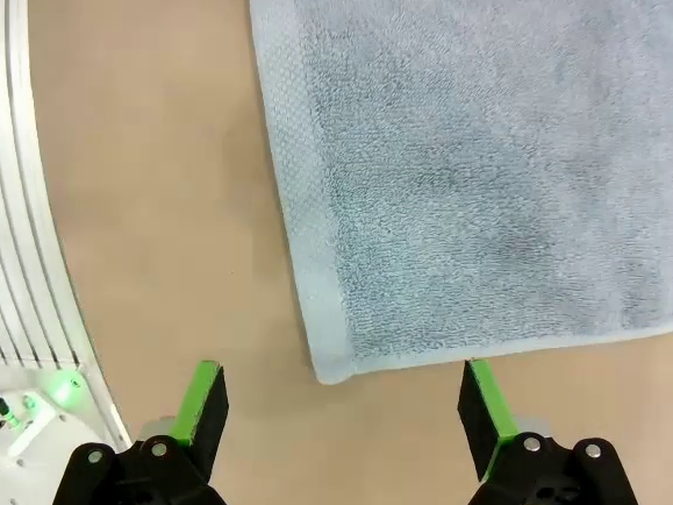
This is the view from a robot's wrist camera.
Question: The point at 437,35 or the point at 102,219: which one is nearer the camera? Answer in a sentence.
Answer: Comparing the point at 437,35 and the point at 102,219, the smaller distance from the camera belongs to the point at 437,35.

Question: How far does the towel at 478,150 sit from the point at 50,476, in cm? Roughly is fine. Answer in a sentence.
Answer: In the real scene, the point at 50,476 and the towel at 478,150 are separated by 45 centimetres, point to point.

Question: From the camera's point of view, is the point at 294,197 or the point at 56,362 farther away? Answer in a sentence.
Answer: Given the point at 56,362 and the point at 294,197, the farther one from the lens is the point at 56,362.

